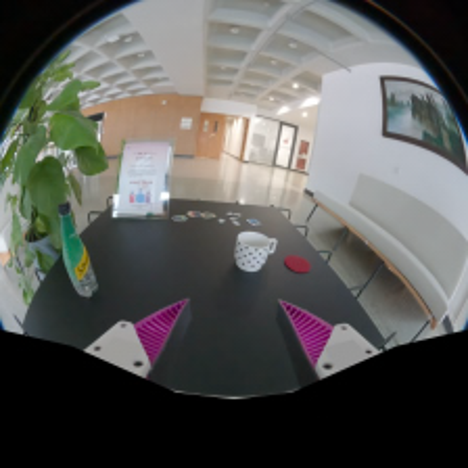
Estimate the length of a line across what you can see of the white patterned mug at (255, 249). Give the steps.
Actual size ≈ 10.9 cm
Opposite edges: (255, 232), (255, 270)
Size in pixels = 270 - 232 = 38 px
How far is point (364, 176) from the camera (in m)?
1.782
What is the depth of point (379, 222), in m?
1.545
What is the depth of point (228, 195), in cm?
265.1
